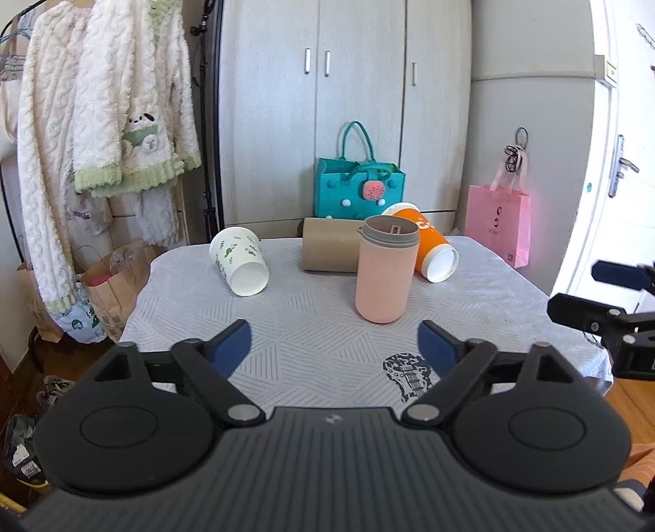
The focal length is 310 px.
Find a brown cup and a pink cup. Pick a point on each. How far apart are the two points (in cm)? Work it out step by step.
Brown cup: at (330, 249), depth ≈ 40.5 cm
Pink cup: at (385, 270), depth ≈ 30.1 cm
Gap across the image ≈ 5.9 cm
Depth gap = 40.5 - 30.1 = 10.4 cm
Distance = sqrt(gap across the image^2 + depth gap^2) = sqrt(5.9^2 + 10.4^2) = 12.0 cm
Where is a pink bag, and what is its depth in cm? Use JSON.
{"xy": [498, 222], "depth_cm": 98.8}
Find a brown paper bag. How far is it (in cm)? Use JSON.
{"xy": [108, 279], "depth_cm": 84.2}
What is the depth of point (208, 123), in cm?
102.1
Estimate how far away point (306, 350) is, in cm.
29.3
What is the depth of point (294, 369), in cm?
26.8
